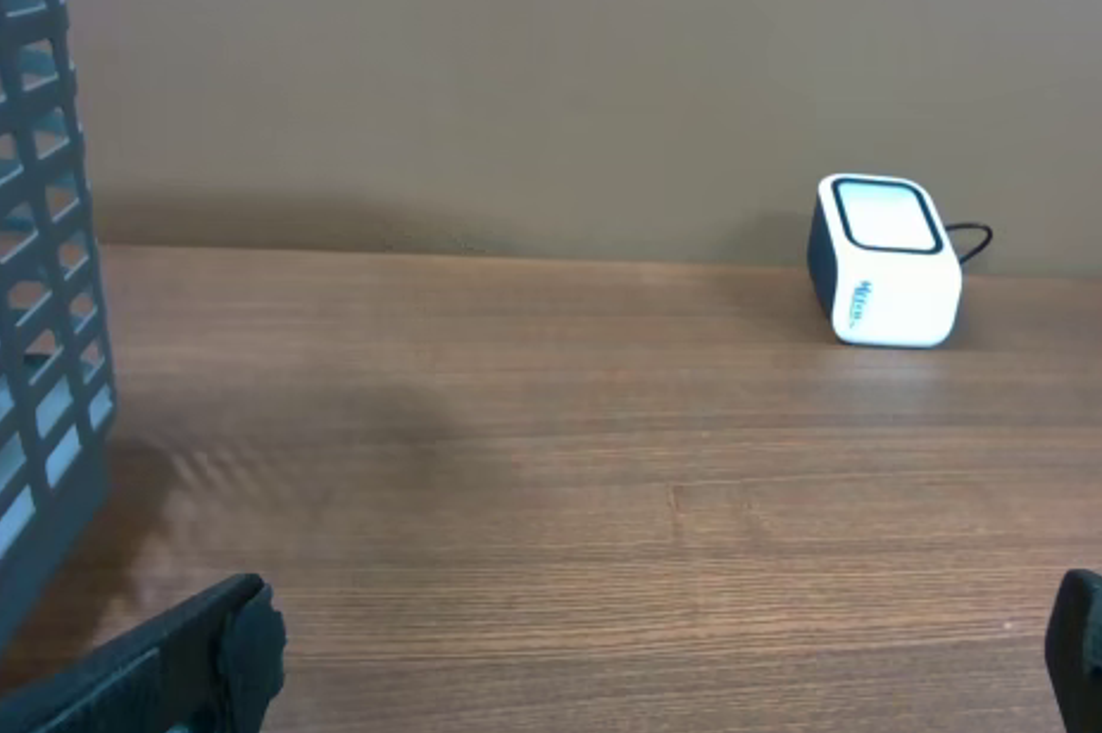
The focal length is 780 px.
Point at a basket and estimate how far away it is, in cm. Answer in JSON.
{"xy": [5, 336], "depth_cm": 24.7}
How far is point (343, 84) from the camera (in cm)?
55.9
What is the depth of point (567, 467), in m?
0.40
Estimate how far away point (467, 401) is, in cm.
44.1
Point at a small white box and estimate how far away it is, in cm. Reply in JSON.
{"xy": [884, 265], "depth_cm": 52.2}
